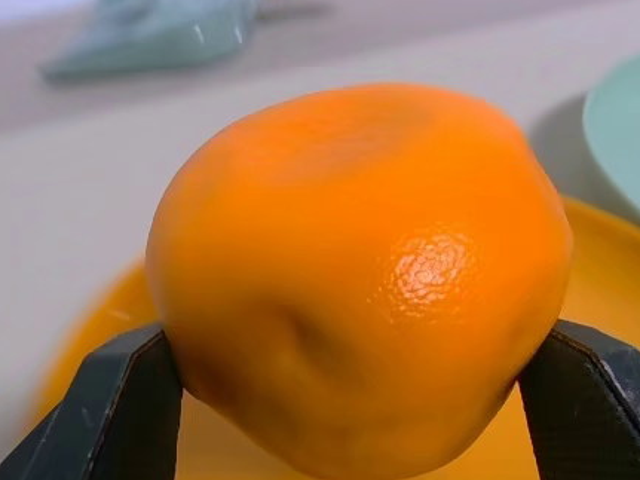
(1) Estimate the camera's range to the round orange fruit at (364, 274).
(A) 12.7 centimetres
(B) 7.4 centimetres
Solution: (B) 7.4 centimetres
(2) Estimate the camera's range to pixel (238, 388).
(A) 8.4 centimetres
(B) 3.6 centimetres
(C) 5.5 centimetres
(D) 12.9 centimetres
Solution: (A) 8.4 centimetres
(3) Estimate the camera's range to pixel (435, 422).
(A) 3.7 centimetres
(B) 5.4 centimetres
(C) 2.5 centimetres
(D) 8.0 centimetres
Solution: (D) 8.0 centimetres
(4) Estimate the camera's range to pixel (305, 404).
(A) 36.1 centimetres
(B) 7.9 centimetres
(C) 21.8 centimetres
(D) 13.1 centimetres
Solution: (B) 7.9 centimetres
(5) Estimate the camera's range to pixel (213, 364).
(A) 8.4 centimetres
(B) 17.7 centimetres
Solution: (A) 8.4 centimetres
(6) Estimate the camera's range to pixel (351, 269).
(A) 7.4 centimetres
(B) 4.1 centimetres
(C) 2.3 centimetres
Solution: (A) 7.4 centimetres
